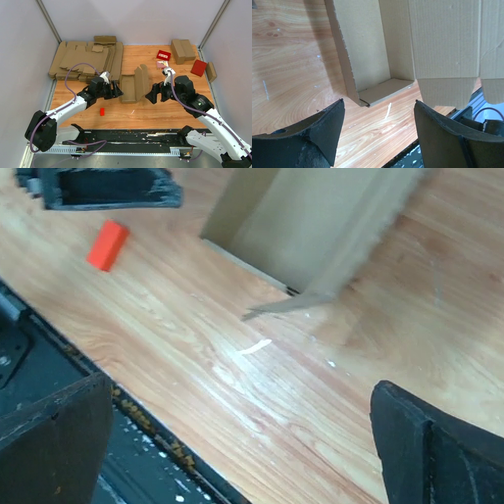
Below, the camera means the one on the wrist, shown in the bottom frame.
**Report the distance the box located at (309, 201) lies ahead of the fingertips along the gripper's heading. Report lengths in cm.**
The box located at (309, 201) is 26.0 centimeters ahead.

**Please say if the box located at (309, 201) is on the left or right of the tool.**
Confirmed: right.

